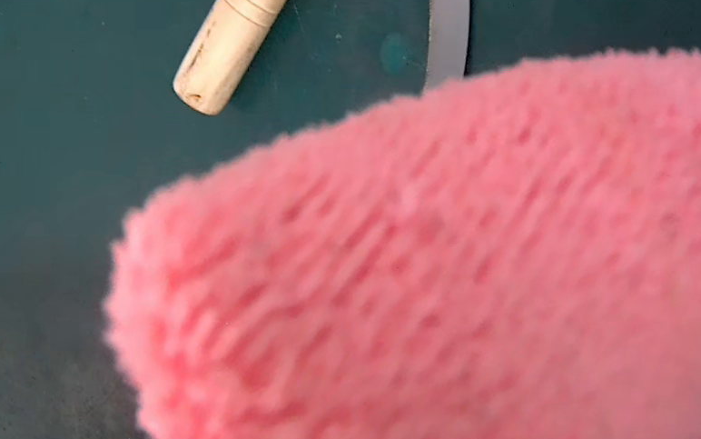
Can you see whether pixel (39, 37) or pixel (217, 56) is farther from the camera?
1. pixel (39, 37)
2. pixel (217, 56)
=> 1. pixel (39, 37)
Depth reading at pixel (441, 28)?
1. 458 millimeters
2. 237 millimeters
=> 2. 237 millimeters
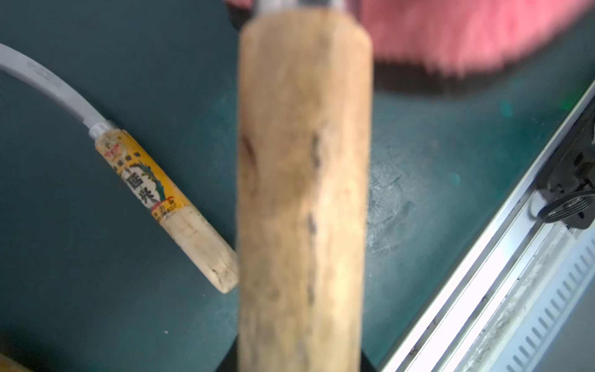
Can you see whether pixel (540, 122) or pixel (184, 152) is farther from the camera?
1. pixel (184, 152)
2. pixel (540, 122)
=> 2. pixel (540, 122)
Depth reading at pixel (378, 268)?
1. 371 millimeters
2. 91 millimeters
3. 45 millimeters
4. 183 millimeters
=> 4. 183 millimeters
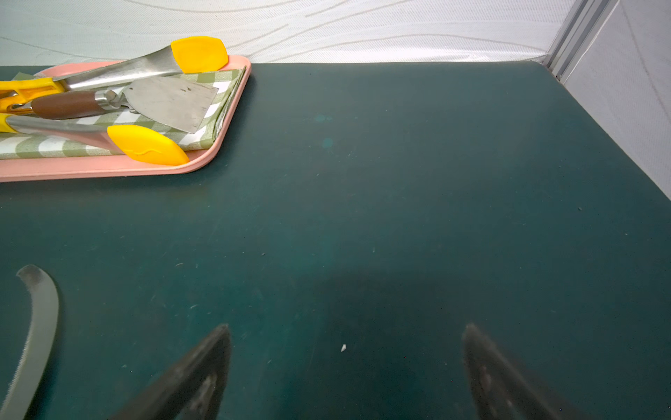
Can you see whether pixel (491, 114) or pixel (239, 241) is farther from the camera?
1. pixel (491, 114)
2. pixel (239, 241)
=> 1. pixel (491, 114)
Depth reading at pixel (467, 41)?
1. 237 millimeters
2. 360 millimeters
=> 2. 360 millimeters
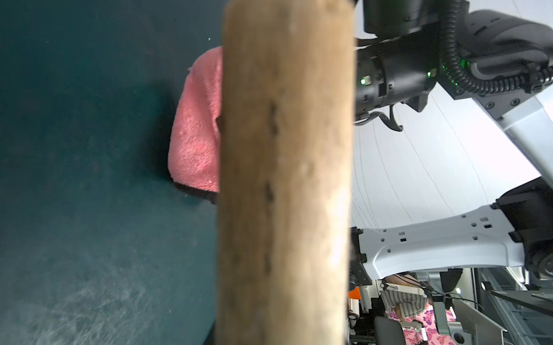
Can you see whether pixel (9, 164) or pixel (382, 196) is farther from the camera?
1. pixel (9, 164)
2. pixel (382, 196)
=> 2. pixel (382, 196)
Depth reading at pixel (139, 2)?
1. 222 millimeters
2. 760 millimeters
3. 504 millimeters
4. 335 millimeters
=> 1. 222 millimeters
